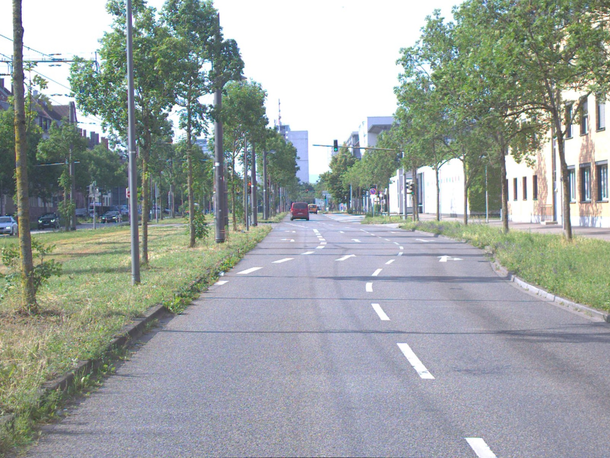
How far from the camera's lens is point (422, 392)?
11.0 m

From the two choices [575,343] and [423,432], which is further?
[575,343]

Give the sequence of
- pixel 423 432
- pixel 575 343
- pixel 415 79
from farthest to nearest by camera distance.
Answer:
pixel 415 79 → pixel 575 343 → pixel 423 432

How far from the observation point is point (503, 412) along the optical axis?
10055 millimetres

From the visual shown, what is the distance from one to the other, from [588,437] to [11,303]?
12.1 m

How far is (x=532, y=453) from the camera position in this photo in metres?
8.42

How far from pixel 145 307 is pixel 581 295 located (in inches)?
294

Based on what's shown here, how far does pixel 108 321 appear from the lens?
50.3ft

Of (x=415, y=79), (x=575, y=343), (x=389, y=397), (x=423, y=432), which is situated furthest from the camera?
(x=415, y=79)

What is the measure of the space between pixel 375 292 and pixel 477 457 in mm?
15212

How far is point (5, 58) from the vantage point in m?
47.5

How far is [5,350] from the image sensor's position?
40.8 feet

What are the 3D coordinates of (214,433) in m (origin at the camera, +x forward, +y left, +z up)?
(9.04, 0.63, -1.40)

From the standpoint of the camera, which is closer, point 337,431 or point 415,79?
point 337,431

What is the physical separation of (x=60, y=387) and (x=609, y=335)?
27.2 feet

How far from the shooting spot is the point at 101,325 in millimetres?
14955

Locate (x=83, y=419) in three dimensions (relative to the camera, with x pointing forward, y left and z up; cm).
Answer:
(949, 161, -137)

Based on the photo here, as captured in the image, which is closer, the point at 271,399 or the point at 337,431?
the point at 337,431

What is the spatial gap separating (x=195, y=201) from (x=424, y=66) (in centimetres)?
1659

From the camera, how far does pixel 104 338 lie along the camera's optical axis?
43.3 feet

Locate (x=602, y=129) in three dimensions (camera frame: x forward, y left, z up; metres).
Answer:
(66.77, -15.20, 5.03)

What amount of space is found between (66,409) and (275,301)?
11428 millimetres

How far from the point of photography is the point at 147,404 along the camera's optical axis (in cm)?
1028
